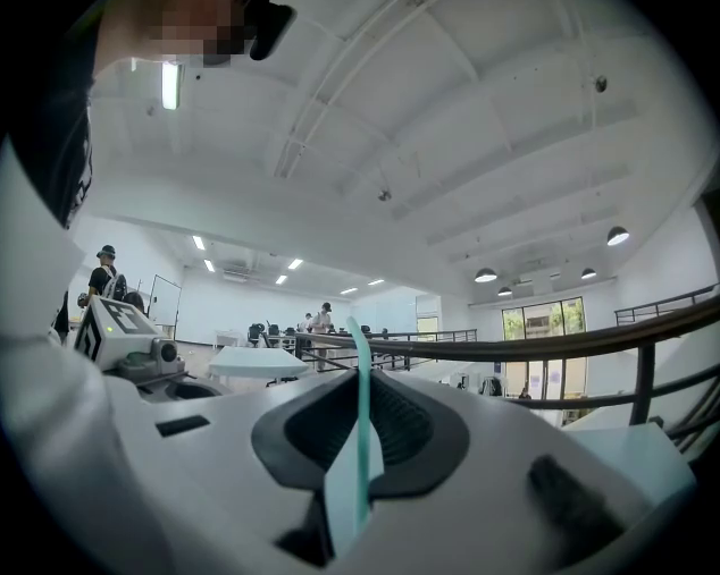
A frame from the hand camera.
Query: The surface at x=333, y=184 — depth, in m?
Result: 2.86 m.
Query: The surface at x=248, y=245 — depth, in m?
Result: 2.28 m.
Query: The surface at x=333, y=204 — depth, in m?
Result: 3.06 m.
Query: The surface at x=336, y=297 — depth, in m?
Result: 5.21 m.
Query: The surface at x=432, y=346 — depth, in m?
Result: 0.72 m.
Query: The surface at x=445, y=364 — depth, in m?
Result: 4.32 m.
